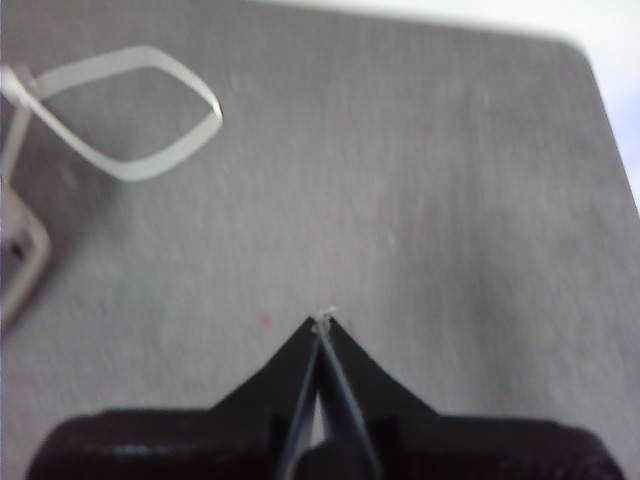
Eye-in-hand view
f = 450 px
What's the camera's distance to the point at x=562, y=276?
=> 53.9 cm
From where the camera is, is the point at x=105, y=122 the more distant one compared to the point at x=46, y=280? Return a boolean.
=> true
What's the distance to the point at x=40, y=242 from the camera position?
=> 41.6 cm
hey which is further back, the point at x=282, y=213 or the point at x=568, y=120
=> the point at x=568, y=120
